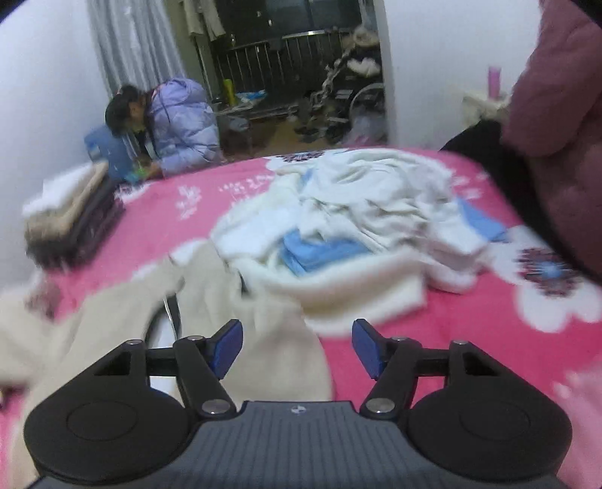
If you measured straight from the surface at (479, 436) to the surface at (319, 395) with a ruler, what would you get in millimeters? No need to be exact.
218

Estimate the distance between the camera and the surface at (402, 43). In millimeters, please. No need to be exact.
1048

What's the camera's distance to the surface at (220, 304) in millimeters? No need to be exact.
307

